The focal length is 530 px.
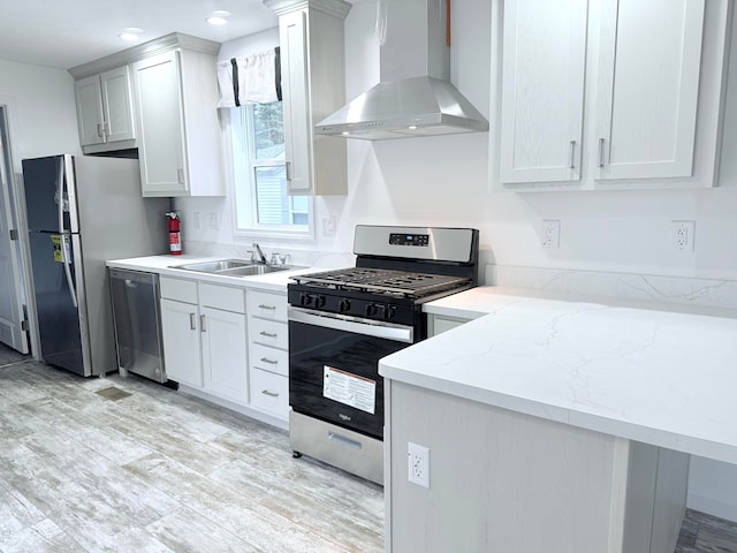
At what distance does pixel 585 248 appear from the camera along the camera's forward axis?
2387mm

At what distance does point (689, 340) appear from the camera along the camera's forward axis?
1.57m

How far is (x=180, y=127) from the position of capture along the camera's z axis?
364 centimetres

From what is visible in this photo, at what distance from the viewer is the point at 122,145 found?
4.11 meters

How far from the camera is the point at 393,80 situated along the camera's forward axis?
2.61m

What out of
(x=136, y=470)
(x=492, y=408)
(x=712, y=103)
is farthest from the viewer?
(x=136, y=470)

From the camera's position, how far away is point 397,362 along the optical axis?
134 centimetres

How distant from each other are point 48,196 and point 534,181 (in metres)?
3.38

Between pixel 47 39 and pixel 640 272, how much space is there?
3.90 meters

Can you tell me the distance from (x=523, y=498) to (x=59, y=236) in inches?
147

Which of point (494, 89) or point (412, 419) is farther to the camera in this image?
point (494, 89)

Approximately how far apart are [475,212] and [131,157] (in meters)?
3.11

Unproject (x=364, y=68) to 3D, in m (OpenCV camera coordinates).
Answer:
(-0.02, -1.19, 3.03)

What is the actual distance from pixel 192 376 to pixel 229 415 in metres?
0.39

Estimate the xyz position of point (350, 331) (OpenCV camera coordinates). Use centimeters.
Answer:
(-8, 24, 237)

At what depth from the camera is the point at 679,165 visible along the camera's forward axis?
1.79m

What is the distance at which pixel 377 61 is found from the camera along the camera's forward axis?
297 cm

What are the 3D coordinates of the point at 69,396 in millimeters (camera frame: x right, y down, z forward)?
(-2034, 819, 3598)

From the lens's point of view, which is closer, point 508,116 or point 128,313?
point 508,116

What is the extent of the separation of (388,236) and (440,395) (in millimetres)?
1704

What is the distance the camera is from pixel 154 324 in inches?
143

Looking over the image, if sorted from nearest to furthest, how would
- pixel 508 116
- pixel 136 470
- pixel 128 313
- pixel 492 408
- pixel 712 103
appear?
pixel 492 408
pixel 712 103
pixel 508 116
pixel 136 470
pixel 128 313

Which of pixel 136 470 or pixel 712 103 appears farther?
pixel 136 470
